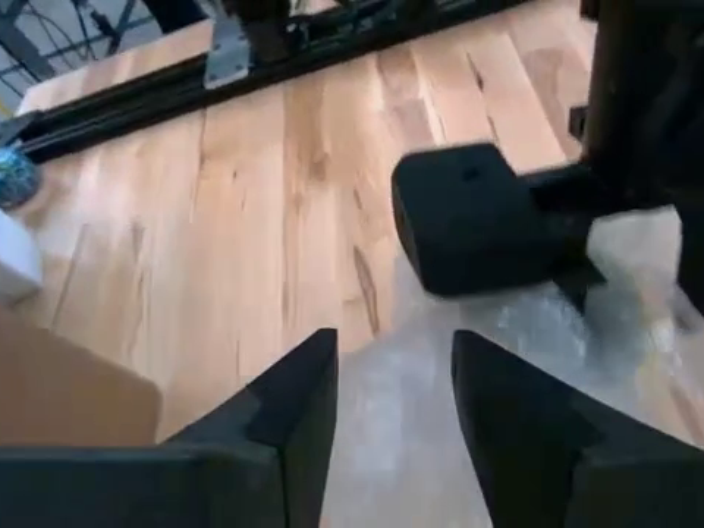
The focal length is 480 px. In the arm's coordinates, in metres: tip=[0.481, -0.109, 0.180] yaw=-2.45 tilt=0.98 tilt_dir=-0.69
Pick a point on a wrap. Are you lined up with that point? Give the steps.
Wrap: at (389, 426)
Going straight down, the gripper lands at: (472, 490)
Offset right in the image ≈ -0.042 m
Offset up in the image ≈ 0.036 m
Image right, in the arm's axes = (cos(yaw), sin(yaw)) = (cos(-2.45), sin(-2.45)) = (-0.770, -0.638)
Image up, in the arm's axes = (-sin(yaw), cos(yaw)) = (0.638, -0.770)
Move = offset right × image right + offset up × image up = -0.042 × (-0.770, -0.638) + 0.036 × (0.638, -0.770) = (0.055, -0.001) m
Target = tip + move = (0.481, -0.109) + (0.055, -0.001) = (0.536, -0.110) m
Length of the move = √(0.055² + (-0.001)²) = 0.055 m
Lined up (within 0.02 m)? 0.055 ≥ 0.02, so no
